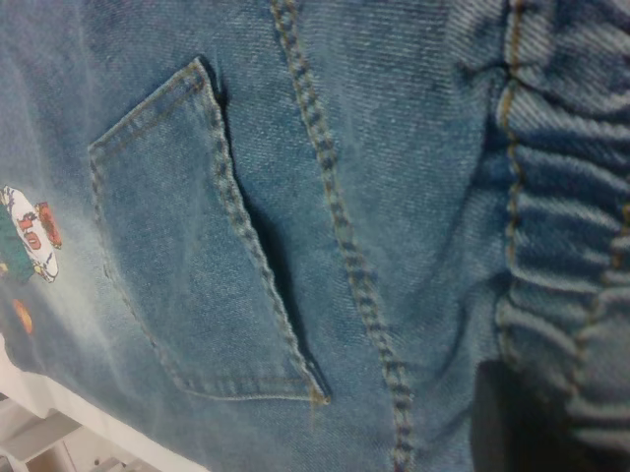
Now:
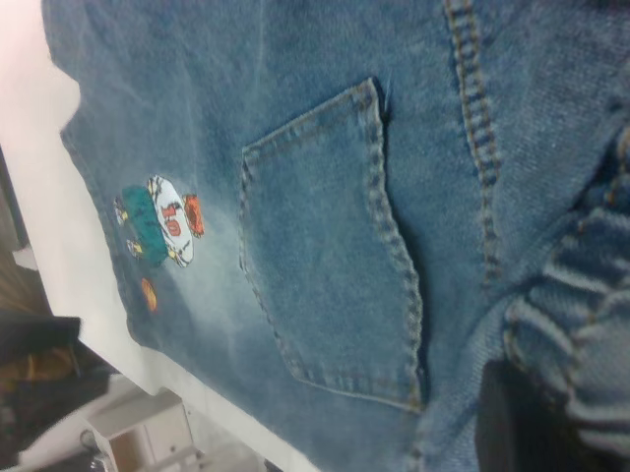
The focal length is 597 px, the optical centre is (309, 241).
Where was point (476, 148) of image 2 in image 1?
[311, 128]
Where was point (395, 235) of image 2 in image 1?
[248, 228]
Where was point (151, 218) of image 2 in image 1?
[10, 233]
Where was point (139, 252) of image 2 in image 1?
[5, 270]
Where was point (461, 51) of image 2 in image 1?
[281, 22]
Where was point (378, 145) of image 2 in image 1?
[219, 130]
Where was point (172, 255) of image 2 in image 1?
[38, 270]
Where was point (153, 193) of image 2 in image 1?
[6, 205]
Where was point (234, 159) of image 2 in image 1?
[81, 159]
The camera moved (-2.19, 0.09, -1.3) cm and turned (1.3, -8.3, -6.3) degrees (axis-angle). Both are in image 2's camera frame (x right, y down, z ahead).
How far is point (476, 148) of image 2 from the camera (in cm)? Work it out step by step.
Same point in image 1: (311, 128)
Lens distortion: small
Without the rotation = (311, 128) rotated by (-1.3, 8.3, 6.3) degrees = (410, 146)
Parallax in x = 410 − 476 = -66 px
Pixels from centre = 410 − 309 = 101 px
Depth = (focal length × move right − pixels from centre × move ahead) ÷ parallax = (597 × (-2.19) − 101 × (-1.3)) ÷ (-66) = (-1307.43 − (-131.3)) ÷ (-66) = -1176.13 ÷ (-66) = 17.8 cm
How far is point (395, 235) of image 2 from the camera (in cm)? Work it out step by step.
Same point in image 1: (248, 228)
Lens distortion: small
Without the rotation = (248, 228) rotated by (-1.3, 8.3, 6.3) degrees = (336, 240)
Parallax in x = 336 − 395 = -59 px
Pixels from centre = 336 − 309 = 27 px
Depth = (focal length × move right − pixels from centre × move ahead) ÷ parallax = (597 × (-2.19) − 27 × (-1.3)) ÷ (-59) = (-1307.43 − (-35.1)) ÷ (-59) = -1272.33 ÷ (-59) = 21.6 cm
